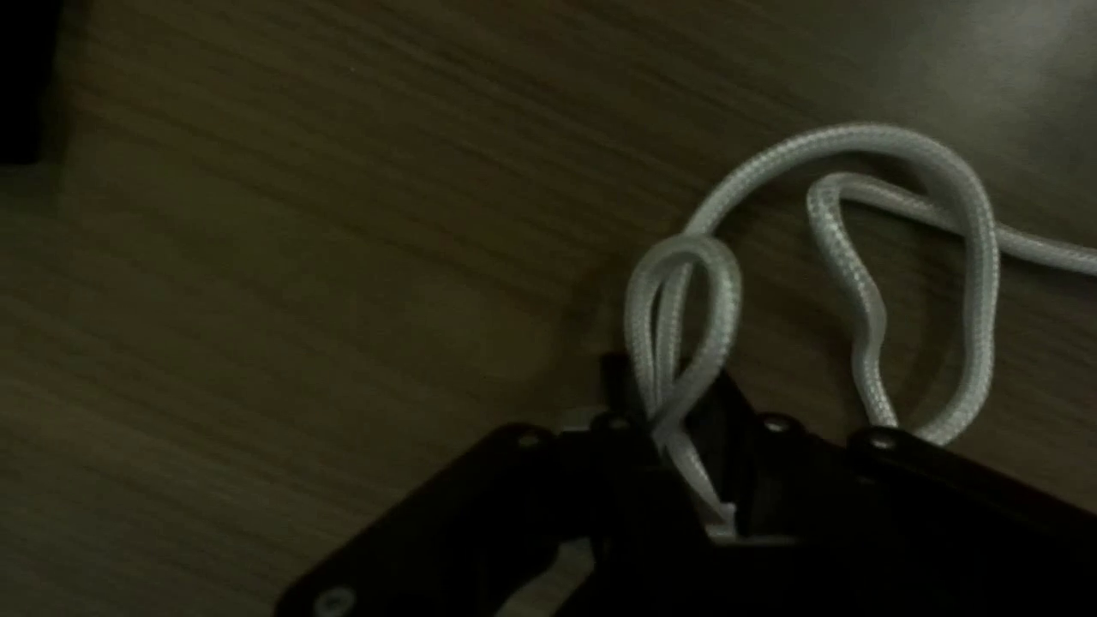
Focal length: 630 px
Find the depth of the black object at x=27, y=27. 14.3 cm
